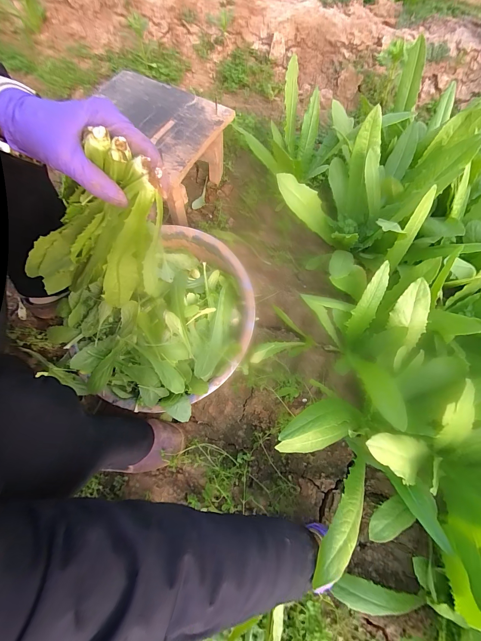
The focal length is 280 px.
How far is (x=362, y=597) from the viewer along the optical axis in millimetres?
442

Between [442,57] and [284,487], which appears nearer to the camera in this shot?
[284,487]

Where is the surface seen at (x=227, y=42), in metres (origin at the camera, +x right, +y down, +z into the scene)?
(-0.038, -0.840, 0.842)

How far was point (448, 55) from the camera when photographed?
2.532 ft

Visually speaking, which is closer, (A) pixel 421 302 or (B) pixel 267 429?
(A) pixel 421 302

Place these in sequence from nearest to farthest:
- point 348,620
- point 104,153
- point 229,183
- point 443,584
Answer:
1. point 104,153
2. point 443,584
3. point 348,620
4. point 229,183

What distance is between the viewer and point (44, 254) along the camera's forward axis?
36.7 centimetres

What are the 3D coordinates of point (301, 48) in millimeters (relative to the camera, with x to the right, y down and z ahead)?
(183, -817, 838)

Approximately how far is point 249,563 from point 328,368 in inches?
15.91

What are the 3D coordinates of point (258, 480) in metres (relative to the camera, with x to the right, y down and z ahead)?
(0.036, 0.313, 0.545)

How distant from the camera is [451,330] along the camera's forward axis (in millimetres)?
436

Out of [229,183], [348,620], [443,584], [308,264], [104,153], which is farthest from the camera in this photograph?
[229,183]

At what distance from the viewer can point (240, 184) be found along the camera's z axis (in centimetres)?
76.5

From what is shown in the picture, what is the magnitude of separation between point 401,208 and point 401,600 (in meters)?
0.651

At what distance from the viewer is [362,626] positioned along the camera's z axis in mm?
457

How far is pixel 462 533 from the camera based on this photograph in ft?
1.238

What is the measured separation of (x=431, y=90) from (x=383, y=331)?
0.815m

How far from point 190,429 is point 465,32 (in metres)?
1.292

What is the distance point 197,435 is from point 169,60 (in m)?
1.103

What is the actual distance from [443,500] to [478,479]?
0.211 feet

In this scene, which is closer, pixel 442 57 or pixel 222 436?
pixel 222 436

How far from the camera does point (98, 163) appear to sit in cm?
24.4

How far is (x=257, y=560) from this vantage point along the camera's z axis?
0.267 meters
